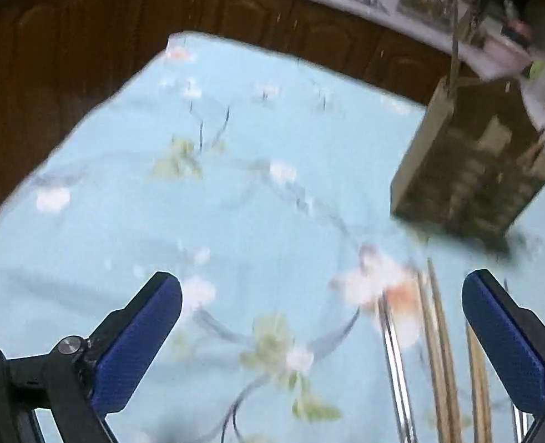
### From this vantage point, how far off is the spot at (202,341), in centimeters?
21.9 cm

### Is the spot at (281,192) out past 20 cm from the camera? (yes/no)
yes

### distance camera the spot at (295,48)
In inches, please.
47.8 in

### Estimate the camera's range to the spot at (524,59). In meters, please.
1.194 m

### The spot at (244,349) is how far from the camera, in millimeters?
223 mm

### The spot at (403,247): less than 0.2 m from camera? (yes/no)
no

